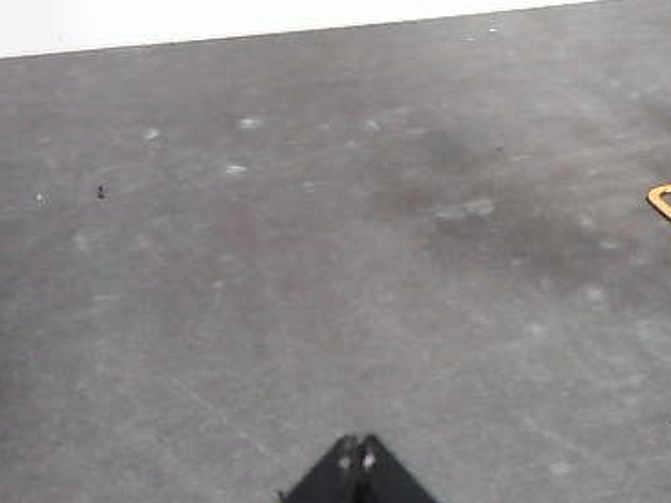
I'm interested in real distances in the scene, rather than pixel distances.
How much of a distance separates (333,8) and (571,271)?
0.428m

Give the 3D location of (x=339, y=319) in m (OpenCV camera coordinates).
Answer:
(0.002, 0.030, 0.367)

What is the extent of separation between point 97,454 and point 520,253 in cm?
21.9

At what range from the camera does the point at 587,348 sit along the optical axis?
34.2 centimetres

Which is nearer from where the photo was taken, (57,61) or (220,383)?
(220,383)

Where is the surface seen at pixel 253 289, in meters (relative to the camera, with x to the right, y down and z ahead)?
(-0.039, 0.018, 0.391)

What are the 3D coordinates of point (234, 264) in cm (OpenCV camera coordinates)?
(-5.0, 0.6, 41.2)

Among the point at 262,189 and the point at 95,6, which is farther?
the point at 95,6

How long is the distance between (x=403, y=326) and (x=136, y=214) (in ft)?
0.587

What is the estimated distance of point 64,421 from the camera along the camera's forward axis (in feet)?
1.044

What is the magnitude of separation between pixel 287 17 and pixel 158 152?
25.7 cm

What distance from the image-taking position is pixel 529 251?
0.409 m

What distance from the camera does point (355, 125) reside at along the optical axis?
1.833 ft

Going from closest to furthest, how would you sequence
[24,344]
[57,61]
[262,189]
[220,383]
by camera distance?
1. [220,383]
2. [24,344]
3. [262,189]
4. [57,61]

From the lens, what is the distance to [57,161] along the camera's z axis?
526 millimetres

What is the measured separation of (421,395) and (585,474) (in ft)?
0.227

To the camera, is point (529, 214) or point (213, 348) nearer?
point (213, 348)

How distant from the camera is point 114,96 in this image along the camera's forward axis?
624mm

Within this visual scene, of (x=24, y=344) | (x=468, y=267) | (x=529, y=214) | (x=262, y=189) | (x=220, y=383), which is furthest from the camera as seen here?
(x=262, y=189)

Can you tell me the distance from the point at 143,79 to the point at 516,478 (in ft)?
1.560

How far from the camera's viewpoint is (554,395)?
0.317 meters

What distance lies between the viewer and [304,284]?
0.394 metres

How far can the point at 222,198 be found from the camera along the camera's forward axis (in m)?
0.474
